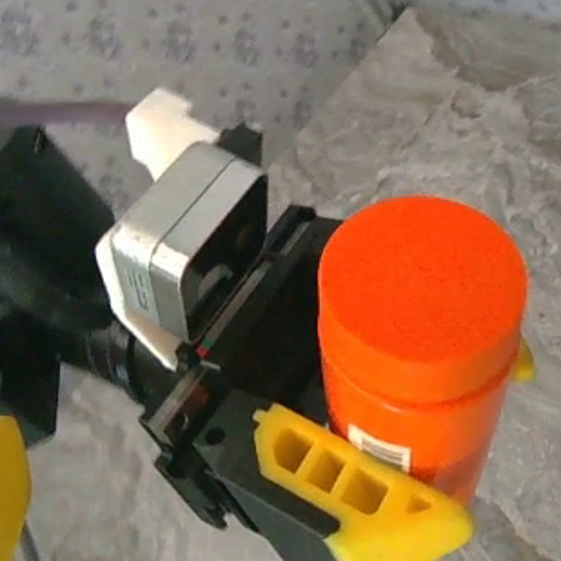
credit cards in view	N
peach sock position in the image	peach sock not visible
orange cap pixel	(425, 280)
